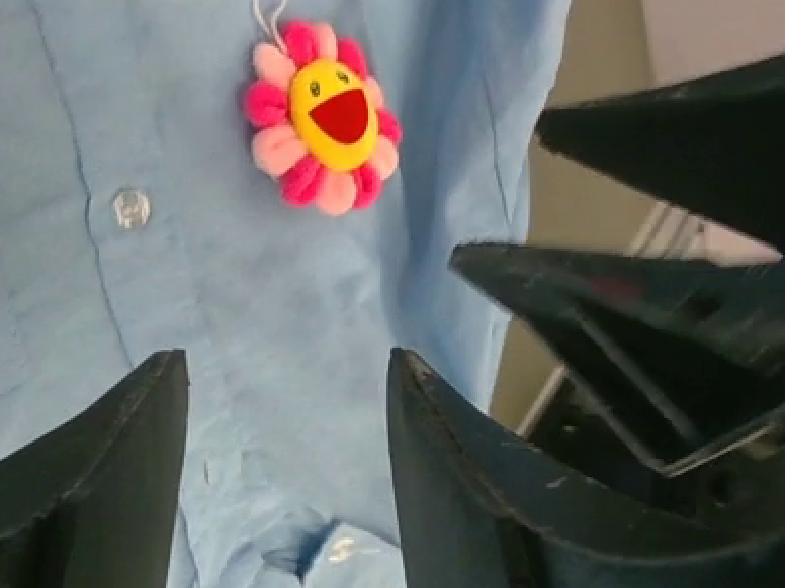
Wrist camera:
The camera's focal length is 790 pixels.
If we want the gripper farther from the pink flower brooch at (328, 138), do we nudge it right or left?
left

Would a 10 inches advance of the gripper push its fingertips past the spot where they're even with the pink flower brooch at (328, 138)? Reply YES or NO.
YES

